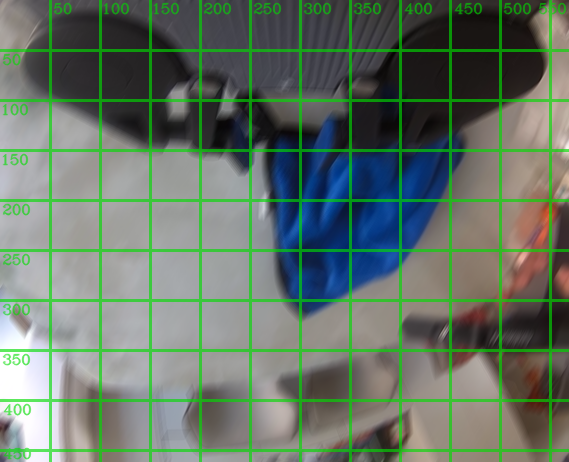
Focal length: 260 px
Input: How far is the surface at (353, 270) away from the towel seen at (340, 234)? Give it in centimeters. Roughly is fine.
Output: Approximately 4 centimetres.
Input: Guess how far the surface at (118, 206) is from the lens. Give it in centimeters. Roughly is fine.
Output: 19 centimetres.
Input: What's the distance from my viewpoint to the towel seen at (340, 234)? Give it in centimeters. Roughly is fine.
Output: The towel seen at (340, 234) sits about 26 centimetres away.
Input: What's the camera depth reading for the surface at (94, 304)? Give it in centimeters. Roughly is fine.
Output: Close to 25 centimetres.
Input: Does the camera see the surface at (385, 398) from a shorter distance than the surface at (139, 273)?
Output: no
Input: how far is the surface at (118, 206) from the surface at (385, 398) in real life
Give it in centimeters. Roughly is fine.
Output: That's roughly 128 centimetres.
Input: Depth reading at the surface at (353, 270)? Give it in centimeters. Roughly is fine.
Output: 27 centimetres from the camera.
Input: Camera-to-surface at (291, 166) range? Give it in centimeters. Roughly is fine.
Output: 20 centimetres, roughly.
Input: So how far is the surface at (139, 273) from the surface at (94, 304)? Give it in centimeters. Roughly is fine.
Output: Approximately 9 centimetres.
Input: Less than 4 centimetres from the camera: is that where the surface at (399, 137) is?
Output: no
